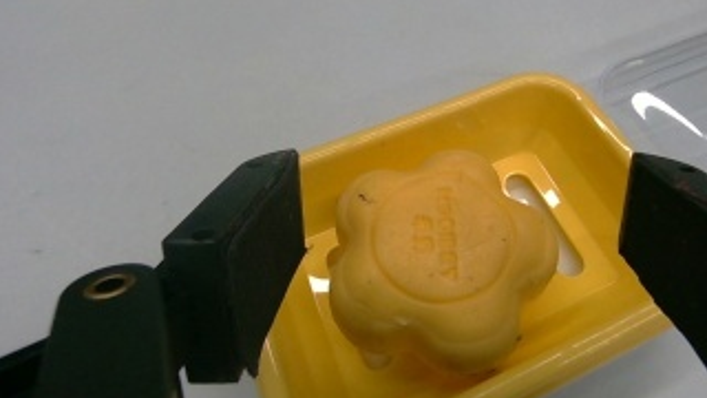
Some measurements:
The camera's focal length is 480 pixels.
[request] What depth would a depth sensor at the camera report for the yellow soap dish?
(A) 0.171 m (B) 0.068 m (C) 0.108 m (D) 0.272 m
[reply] A
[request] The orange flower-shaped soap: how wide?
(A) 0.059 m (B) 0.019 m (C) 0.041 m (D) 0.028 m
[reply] A
